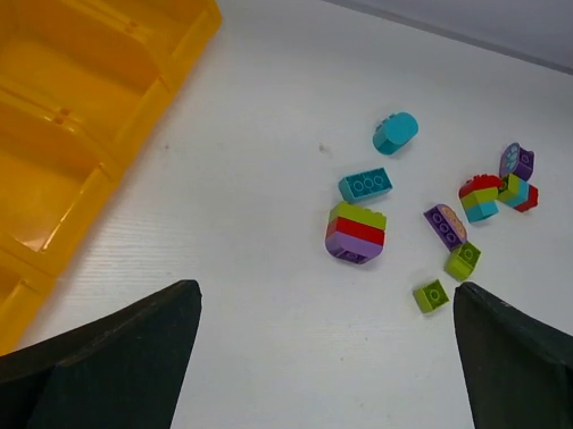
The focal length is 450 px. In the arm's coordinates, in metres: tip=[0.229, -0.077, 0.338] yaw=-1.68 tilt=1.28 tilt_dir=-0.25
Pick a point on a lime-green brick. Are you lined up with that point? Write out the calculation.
Lime-green brick: pixel (431, 297)
Spot straight below the gripper: (192, 367)
Error right in the image: about 0.270 m
Error up in the image: about 0.093 m
Image right, in the arm's axes = (cos(yaw), sin(yaw)) = (cos(-1.68), sin(-1.68)) = (-0.109, -0.994)
Image up, in the arm's axes = (-sin(yaw), cos(yaw)) = (0.994, -0.109)
Move = error right * image right + error up * image up = 0.270 * (-0.109, -0.994) + 0.093 * (0.994, -0.109) = (0.063, -0.279) m
Target = tip + move = (0.229, -0.077) + (0.063, -0.279) = (0.292, -0.356) m
Length of the move = sqrt(0.063^2 + (-0.279)^2) = 0.286 m
Lined up (within 0.02 m)? 0.286 >= 0.02, so no
